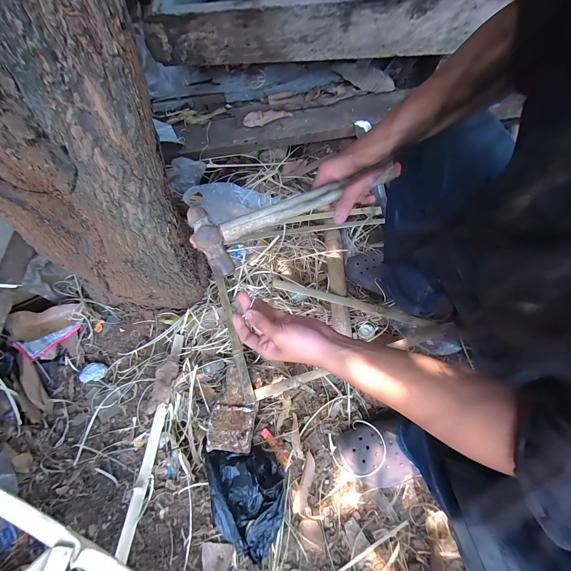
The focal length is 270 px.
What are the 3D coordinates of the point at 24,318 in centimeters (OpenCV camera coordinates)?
(-61.2, 7.6, 63.7)

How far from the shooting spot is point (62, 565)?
428mm

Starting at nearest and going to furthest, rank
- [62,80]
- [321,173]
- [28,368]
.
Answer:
[62,80]
[321,173]
[28,368]

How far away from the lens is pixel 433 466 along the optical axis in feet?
1.252

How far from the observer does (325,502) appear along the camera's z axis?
56.0 cm

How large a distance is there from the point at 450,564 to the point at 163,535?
558 mm

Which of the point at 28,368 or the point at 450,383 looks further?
the point at 28,368

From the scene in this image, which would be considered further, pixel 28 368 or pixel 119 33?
pixel 28 368

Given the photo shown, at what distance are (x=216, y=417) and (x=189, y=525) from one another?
0.696 feet

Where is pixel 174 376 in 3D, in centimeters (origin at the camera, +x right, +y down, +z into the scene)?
(-25.3, 20.9, 62.0)

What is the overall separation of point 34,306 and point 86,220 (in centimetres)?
39.4

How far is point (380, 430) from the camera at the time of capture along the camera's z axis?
1.857ft

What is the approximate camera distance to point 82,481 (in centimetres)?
58.3

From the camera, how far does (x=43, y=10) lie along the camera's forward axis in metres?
0.229

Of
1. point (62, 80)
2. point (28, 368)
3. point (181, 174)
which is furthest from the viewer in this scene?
point (181, 174)

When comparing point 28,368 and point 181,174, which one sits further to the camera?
point 181,174

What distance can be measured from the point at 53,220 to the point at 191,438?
49.6 cm

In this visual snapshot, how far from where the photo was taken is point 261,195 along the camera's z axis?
85.1 cm

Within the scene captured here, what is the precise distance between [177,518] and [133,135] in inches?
27.55

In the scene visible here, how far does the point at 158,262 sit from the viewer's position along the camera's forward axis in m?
0.516

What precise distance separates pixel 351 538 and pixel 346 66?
122.8cm

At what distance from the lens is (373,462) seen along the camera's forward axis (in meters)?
0.547

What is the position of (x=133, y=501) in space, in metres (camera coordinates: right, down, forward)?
(-0.317, 0.451, 0.568)
